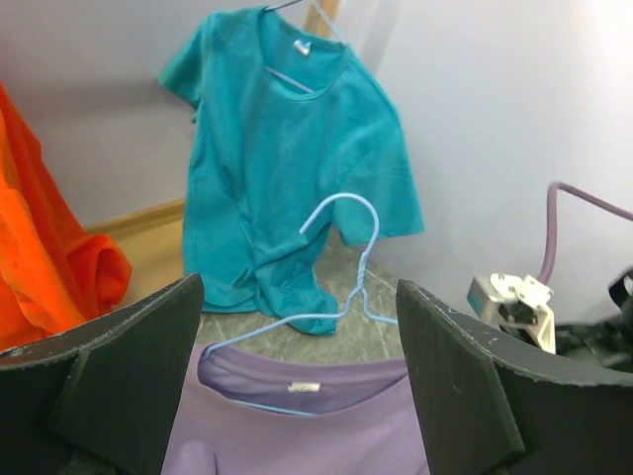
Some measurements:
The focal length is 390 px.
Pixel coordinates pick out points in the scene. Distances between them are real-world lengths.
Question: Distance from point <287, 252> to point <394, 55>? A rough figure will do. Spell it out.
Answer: forty-three centimetres

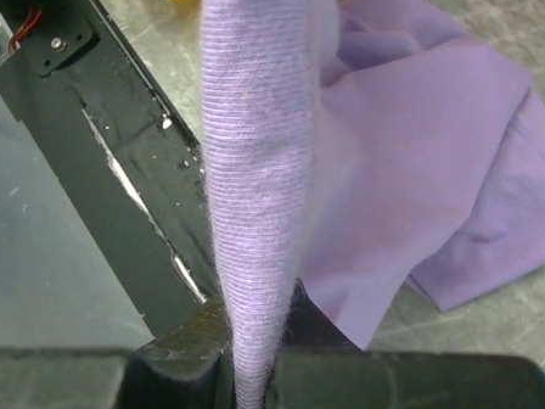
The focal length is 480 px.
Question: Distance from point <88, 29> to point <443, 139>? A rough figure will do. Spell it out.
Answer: thirty-five centimetres

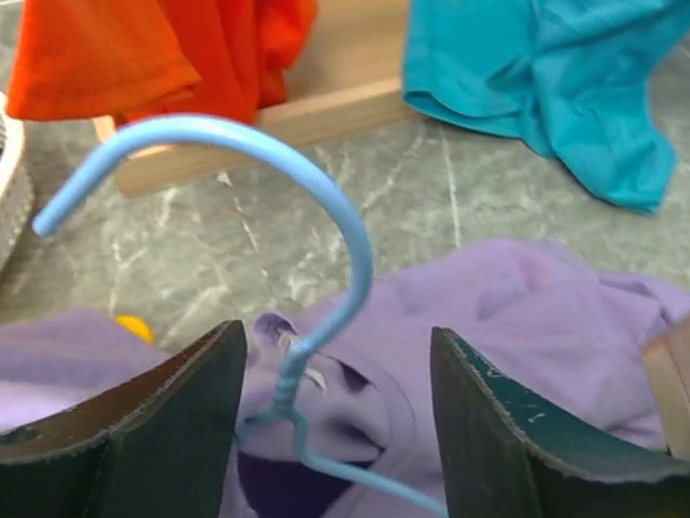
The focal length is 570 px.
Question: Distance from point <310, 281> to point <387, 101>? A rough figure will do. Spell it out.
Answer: eighteen centimetres

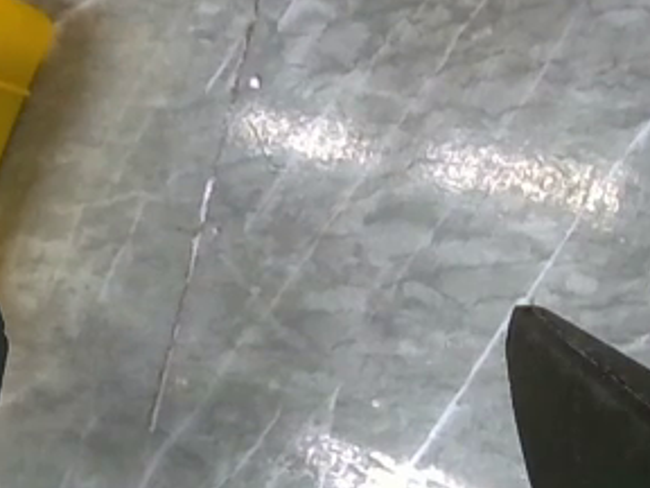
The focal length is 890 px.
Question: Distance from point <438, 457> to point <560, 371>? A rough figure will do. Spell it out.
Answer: nineteen centimetres

